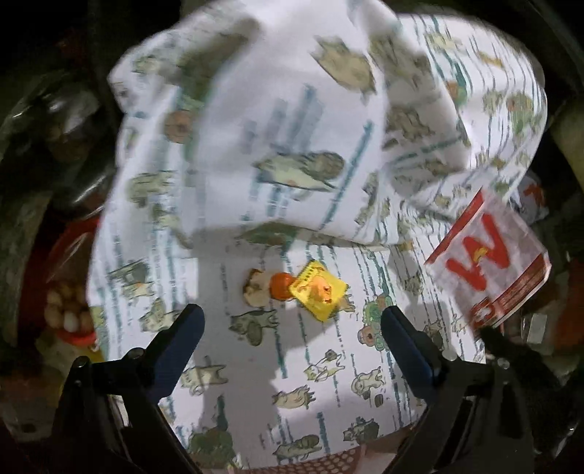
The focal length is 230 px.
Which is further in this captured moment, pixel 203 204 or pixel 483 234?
pixel 483 234

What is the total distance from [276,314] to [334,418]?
144 millimetres

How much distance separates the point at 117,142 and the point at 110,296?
278mm

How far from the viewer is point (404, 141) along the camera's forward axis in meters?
0.163

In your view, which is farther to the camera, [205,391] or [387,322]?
[205,391]

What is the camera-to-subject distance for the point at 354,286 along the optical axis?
0.276 m

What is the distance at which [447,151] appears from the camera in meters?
0.151

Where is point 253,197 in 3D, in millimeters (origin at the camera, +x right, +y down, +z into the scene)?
(-23, -28, 134)

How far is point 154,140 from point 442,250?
0.284 metres

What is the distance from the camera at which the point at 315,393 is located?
206 mm

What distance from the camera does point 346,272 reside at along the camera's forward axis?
0.926ft

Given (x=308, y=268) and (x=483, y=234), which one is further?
(x=308, y=268)

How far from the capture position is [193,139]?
0.350 feet

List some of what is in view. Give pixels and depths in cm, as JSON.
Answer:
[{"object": "orange cap", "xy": [280, 285], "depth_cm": 24.7}, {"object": "small yellow packet", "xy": [318, 290], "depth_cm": 25.2}, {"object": "beige scrap", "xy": [256, 288], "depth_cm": 24.6}, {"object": "cloth", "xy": [256, 365], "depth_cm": 21.0}]

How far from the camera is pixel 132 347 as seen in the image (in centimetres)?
18.4

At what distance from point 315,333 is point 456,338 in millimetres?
248

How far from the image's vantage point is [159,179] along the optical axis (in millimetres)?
154

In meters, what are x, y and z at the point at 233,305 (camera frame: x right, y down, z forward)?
(-0.063, 0.069, 0.235)
